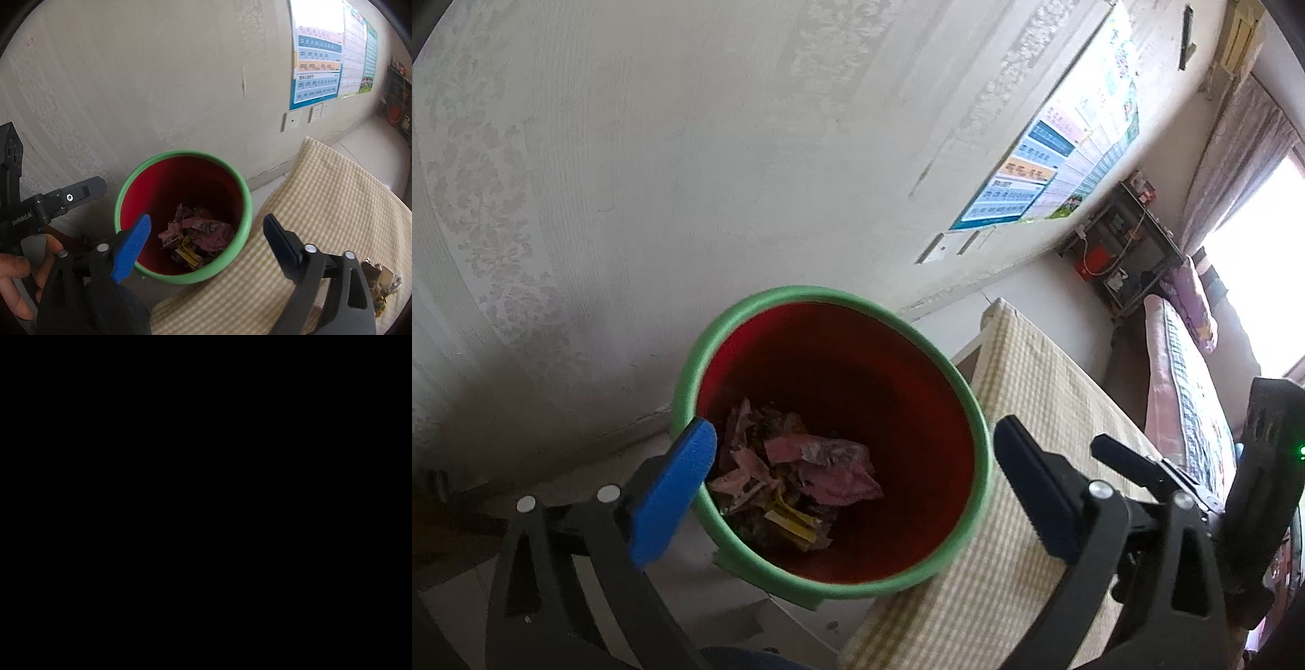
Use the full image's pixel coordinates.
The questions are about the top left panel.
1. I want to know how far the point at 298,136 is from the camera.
622mm
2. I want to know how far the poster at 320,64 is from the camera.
364mm
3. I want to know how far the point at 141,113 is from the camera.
328mm
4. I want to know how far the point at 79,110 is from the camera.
250mm
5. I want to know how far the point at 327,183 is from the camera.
239mm
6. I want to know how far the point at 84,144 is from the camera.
309mm
